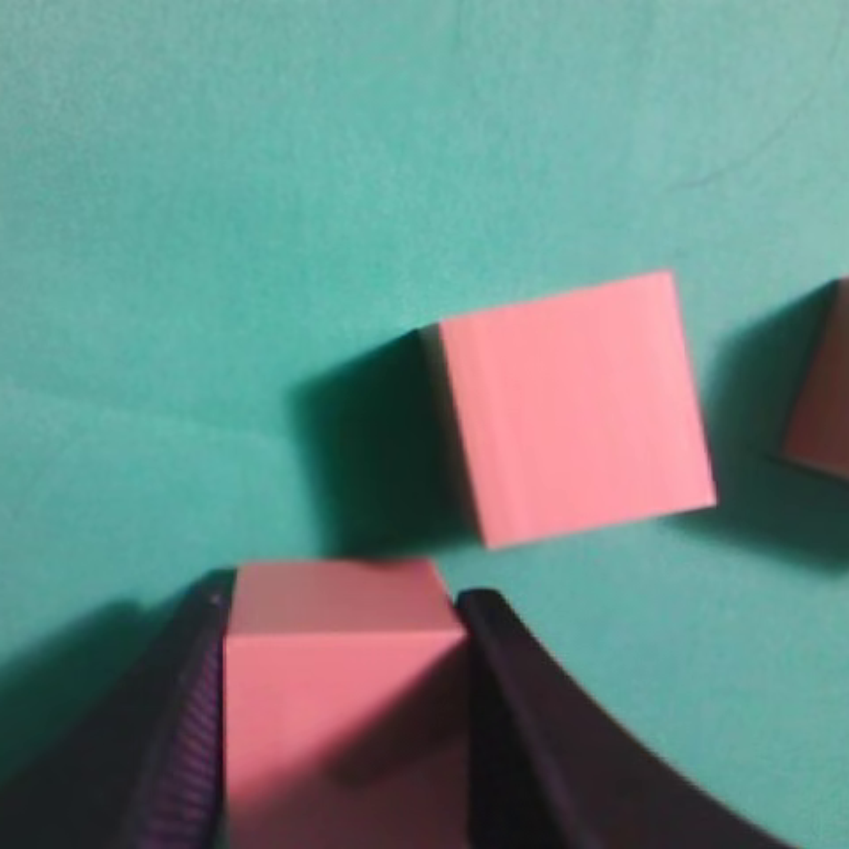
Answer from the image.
Question: how far apart the square pink block at pixel (573, 407) and the held cube at pixel (340, 690)
Answer: 45 mm

Question: How wide must the gripper open to fit around the square pink block?
Answer: 31 mm

